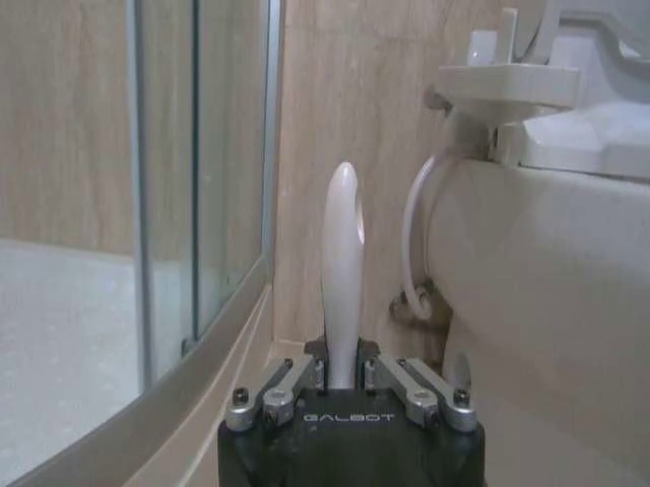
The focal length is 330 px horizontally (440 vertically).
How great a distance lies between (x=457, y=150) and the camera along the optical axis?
0.557 meters

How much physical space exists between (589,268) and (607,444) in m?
0.135

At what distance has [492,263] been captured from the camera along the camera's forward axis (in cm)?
45.4

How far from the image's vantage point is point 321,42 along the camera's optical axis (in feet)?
2.407

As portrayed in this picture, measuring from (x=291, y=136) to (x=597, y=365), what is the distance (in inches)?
24.72

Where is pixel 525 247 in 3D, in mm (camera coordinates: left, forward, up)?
(-231, 384, 3)

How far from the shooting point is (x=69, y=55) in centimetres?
78.3

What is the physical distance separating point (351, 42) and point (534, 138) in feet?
1.519

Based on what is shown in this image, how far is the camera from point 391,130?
0.764m

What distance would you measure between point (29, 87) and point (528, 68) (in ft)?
3.406

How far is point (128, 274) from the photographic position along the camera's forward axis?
79.1cm

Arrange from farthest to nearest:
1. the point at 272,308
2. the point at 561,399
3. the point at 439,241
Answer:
the point at 272,308, the point at 439,241, the point at 561,399

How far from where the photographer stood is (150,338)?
404mm

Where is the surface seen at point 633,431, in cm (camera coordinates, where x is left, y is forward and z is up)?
(-27.3, 29.3, -12.1)

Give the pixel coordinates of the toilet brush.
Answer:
[342, 274]

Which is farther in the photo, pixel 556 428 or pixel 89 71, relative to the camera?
pixel 89 71

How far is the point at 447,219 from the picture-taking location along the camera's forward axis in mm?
591

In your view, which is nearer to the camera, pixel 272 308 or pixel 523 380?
pixel 523 380
